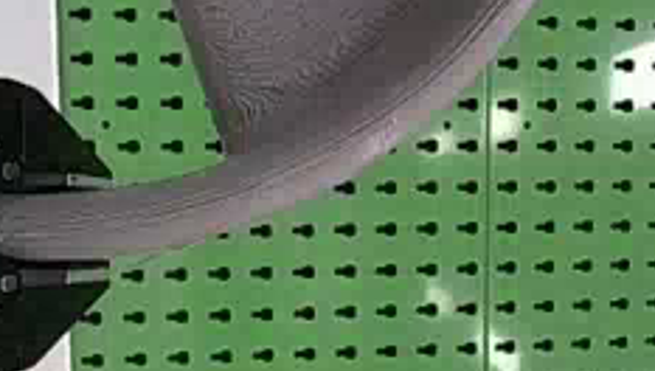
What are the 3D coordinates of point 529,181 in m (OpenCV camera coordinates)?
(0.248, -0.005, 0.734)

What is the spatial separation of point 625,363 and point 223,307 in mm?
507

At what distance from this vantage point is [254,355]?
2.344 feet

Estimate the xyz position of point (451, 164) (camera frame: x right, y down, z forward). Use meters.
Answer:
(0.150, -0.025, 0.729)

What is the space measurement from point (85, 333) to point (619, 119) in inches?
27.18

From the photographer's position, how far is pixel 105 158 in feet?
2.31

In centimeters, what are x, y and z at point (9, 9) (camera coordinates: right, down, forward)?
(-31.2, -17.2, 62.2)

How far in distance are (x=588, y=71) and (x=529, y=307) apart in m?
0.30

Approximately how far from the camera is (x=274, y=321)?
716 millimetres

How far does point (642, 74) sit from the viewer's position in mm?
742

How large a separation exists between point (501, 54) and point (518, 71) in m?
0.03

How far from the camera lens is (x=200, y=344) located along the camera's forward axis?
0.71 meters

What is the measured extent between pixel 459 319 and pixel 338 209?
0.20 metres

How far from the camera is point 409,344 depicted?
2.373ft

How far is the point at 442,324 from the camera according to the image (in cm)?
72.6

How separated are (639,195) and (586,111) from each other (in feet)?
0.41

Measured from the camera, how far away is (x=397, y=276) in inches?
28.51

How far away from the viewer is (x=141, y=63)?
711 millimetres
